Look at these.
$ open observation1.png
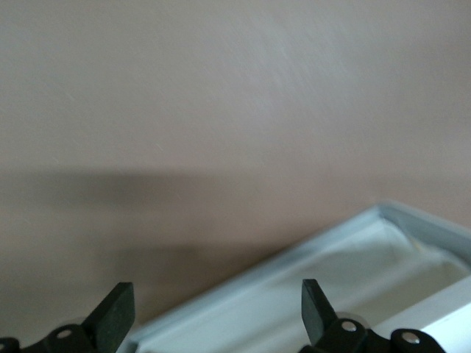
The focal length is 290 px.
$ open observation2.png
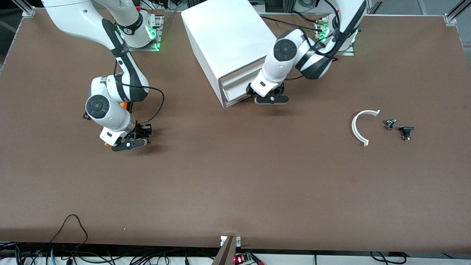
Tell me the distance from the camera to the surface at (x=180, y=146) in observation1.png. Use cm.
24.2 cm
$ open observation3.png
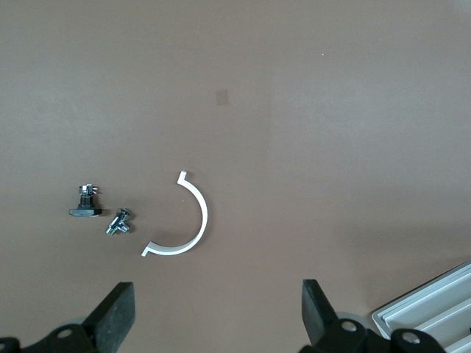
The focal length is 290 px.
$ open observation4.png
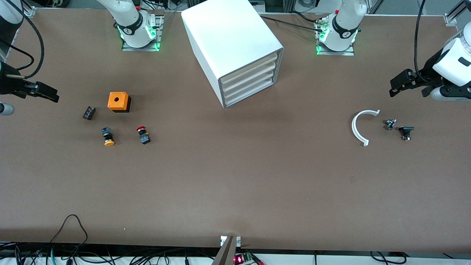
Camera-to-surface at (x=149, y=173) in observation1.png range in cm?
24.4 cm
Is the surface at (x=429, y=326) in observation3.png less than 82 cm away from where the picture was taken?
yes
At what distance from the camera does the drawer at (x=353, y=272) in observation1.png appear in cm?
24.8 cm
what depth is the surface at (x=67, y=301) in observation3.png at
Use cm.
61.2 cm
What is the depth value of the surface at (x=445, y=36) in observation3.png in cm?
55.2 cm
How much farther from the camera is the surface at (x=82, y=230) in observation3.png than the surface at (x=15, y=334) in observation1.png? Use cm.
33.0 cm
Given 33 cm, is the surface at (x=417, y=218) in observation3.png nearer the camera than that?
no
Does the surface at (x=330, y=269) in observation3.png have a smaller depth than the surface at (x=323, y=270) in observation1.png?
no
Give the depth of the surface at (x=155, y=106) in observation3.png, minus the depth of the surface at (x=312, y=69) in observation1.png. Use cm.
32.4 cm
